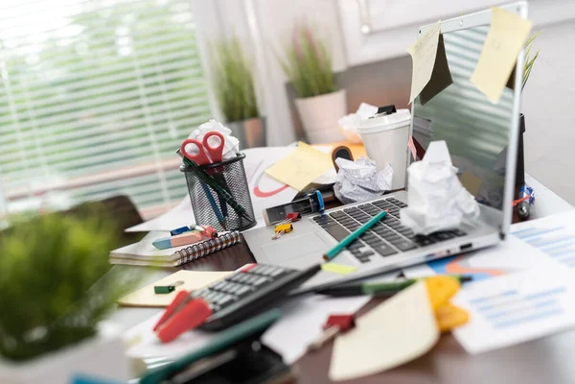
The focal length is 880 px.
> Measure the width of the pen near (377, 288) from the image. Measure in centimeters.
Approx. 1.2 centimetres
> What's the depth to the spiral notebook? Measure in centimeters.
Approx. 104.7 centimetres
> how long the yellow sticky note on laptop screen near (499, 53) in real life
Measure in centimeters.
Approx. 8.2 centimetres
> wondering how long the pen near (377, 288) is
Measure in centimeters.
Approx. 14.2 centimetres
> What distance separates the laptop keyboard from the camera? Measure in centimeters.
Approx. 93.9 centimetres
